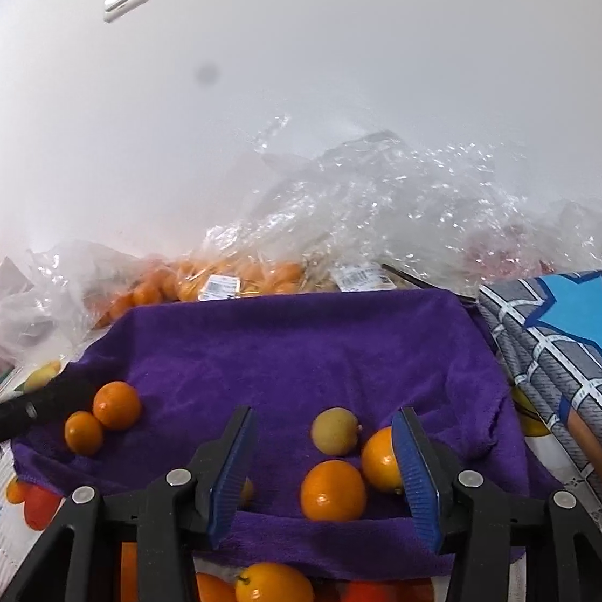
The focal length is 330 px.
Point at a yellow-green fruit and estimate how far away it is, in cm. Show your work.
Location: (336, 430)
Opposite edges: (311, 428), (358, 436)
Apparent size = √((358 − 311)² + (436 − 428)²) = 48 px
Actual size ≈ 2.7 cm
Distance = focal length × actual size / apparent size = 330 × 2.7 / 48 = 18.6 cm
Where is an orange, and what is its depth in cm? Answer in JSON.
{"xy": [273, 593], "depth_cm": 10.1}
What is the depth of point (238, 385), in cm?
25.1
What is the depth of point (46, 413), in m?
0.190
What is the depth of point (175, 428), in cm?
21.5
